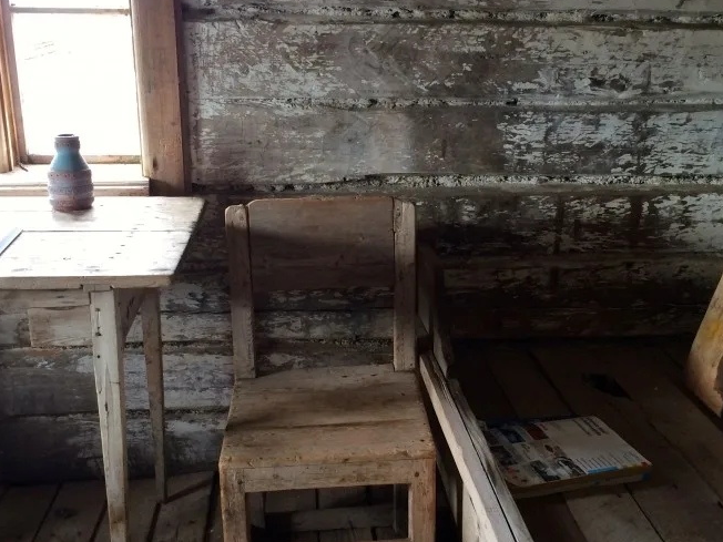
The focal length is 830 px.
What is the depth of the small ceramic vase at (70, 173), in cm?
203.3
